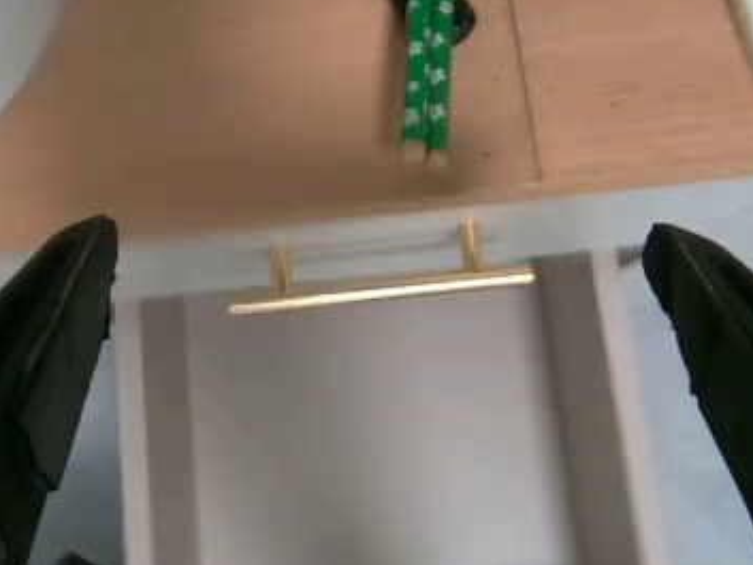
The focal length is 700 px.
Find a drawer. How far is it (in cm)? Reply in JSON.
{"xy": [391, 480], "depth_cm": 59.3}
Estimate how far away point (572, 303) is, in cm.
54.3
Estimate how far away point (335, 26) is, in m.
0.248
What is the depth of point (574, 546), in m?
0.574
